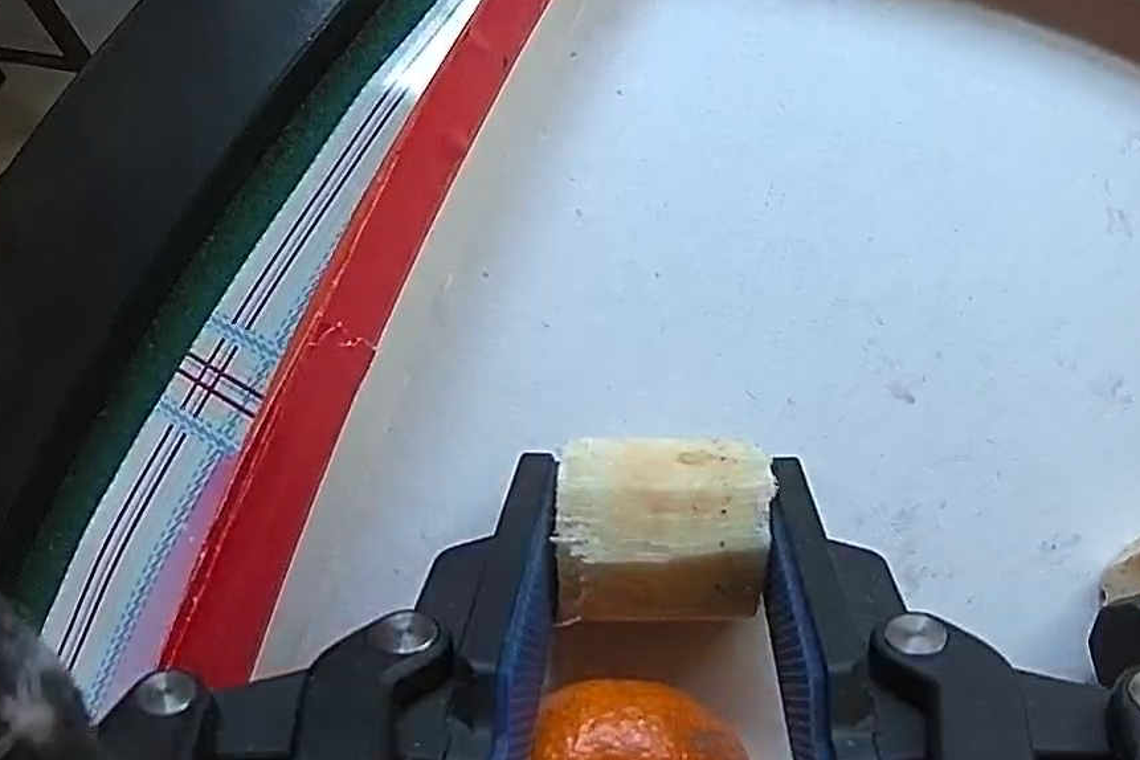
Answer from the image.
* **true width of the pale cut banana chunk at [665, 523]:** 1.1in
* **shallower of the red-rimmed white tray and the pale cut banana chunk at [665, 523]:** the pale cut banana chunk
